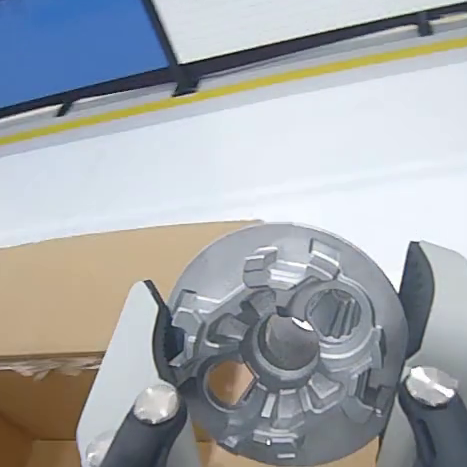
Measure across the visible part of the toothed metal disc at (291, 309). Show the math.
Real size ≈ 5.6 cm
Opposite edges: (248, 458), (315, 229)
Size in pixels = sqrt((315 - 248)^2 + (458 - 229)^2) = 239 px
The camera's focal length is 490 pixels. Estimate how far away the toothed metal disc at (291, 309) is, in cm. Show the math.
Depth = focal length * real size / size in pixels = 490 * 5.6 / 239 = 11.5 cm
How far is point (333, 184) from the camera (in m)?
1.684
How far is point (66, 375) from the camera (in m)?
0.386
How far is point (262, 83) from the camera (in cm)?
227.7
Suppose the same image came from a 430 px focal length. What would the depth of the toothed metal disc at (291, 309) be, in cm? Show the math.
Depth = focal length * real size / size in pixels = 430 * 5.6 / 239 = 10.1 cm
